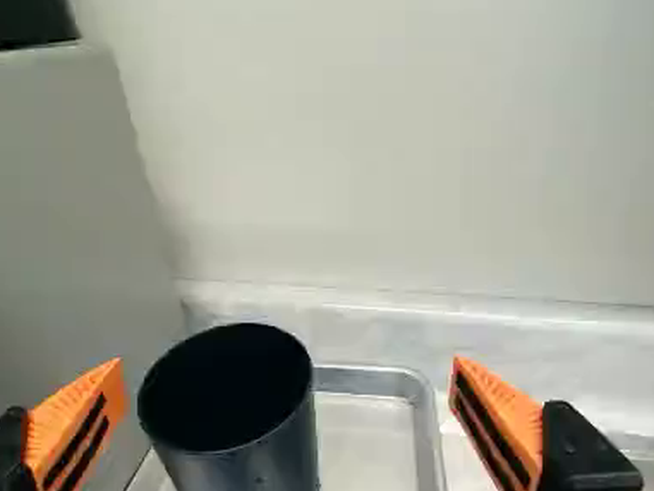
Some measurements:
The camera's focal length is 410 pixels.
**Question:** So how far away from us is the spot at pixel (256,81) in this picture? I need it in centimetres. Answer in JSON.
**Answer:** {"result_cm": 33.8}

**Question:** what is distance of the spot at pixel (314,490) to the camera
I need it in centimetres. Answer in JSON.
**Answer:** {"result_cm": 21.9}

**Question:** Please tell me whether the spot at pixel (514,289) or the spot at pixel (642,136) is farther from the camera. Answer in JSON.
**Answer:** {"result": "spot at pixel (514,289)"}

**Question:** What is the depth value of the spot at pixel (146,71)? I need it in centimetres. Answer in JSON.
**Answer:** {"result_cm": 34.6}

**Question:** Give an estimate of the distance between the spot at pixel (529,280) and the spot at pixel (314,490). I need it in centimetres. Answer in JSON.
**Answer:** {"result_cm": 26.0}

**Question:** Depth to the spot at pixel (495,289), please. I need it in centimetres. Answer in JSON.
**Answer:** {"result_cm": 38.4}

